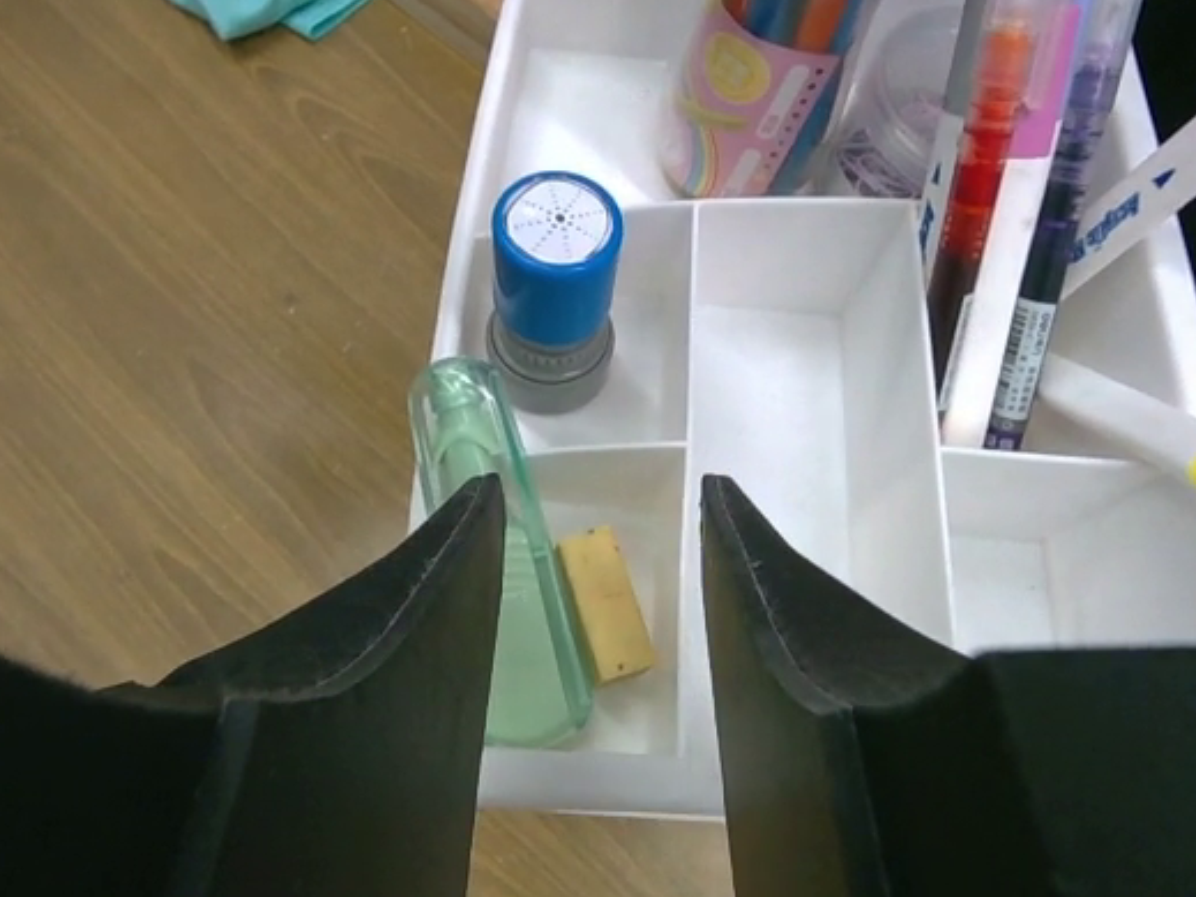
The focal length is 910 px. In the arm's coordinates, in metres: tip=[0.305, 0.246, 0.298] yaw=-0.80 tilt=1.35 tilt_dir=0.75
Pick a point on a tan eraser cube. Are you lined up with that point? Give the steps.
Tan eraser cube: at (614, 626)
Going straight down, the gripper lands at: (580, 587)
Offset right in the image ≈ 0.007 m
Offset up in the image ≈ -0.008 m
Image right, in the arm's axes = (cos(yaw), sin(yaw)) = (cos(-0.80), sin(-0.80)) = (0.697, -0.717)
Image up, in the arm's axes = (-sin(yaw), cos(yaw)) = (0.717, 0.697)
Move = offset right × image right + offset up × image up = 0.007 × (0.697, -0.717) + (-0.008) × (0.717, 0.697) = (-0.001, -0.011) m
Goal = tip + move = (0.305, 0.246) + (-0.001, -0.011) = (0.304, 0.235) m
Distance to move = √((-0.001)² + (-0.011)²) = 0.011 m
Lined up (within 0.02 m)? 0.011 < 0.02, so yes
